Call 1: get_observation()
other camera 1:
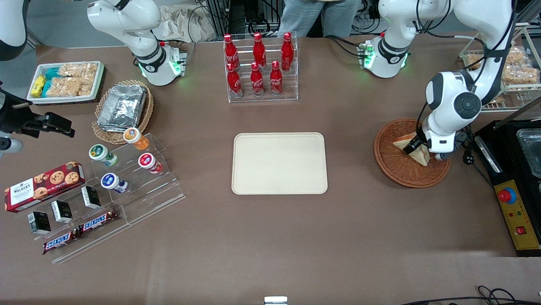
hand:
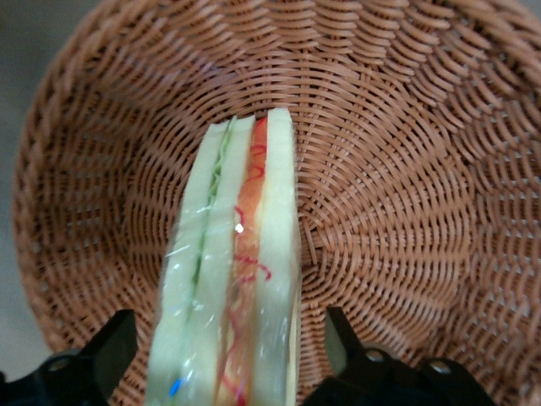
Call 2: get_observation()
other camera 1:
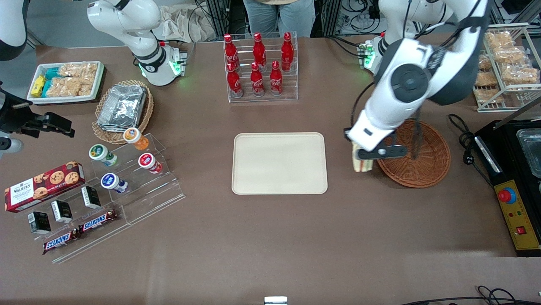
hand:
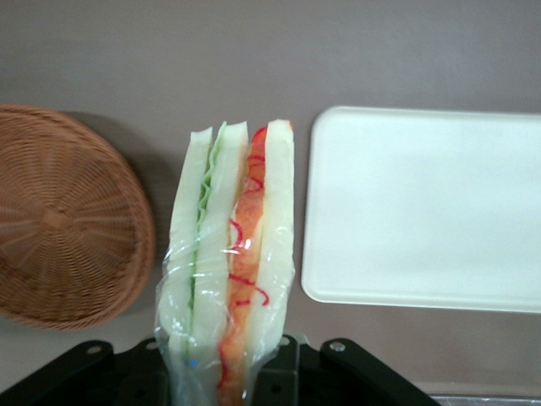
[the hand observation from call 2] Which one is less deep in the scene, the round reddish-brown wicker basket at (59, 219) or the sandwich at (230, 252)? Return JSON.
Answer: {"result": "sandwich"}
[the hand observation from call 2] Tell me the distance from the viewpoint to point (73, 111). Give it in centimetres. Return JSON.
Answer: {"result_cm": 40.7}
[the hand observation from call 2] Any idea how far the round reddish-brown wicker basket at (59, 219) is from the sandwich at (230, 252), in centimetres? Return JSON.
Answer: {"result_cm": 42.2}
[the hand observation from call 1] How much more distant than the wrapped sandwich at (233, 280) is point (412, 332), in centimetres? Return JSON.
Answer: {"result_cm": 7.8}
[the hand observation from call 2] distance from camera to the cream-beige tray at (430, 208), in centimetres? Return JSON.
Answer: {"result_cm": 42.5}
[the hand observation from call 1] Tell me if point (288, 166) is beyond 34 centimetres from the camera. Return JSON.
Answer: {"result": false}
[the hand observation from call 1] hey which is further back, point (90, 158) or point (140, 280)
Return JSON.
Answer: {"result": "point (140, 280)"}
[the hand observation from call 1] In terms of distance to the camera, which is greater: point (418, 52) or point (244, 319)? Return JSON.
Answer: {"result": "point (418, 52)"}
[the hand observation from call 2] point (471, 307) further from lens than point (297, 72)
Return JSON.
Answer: {"result": true}
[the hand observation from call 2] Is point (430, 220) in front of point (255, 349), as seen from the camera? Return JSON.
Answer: {"result": false}
